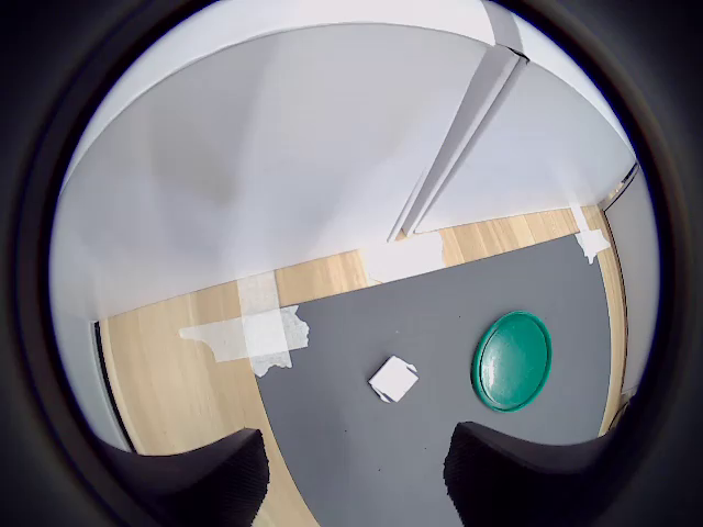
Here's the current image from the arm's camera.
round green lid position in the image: (512, 360)
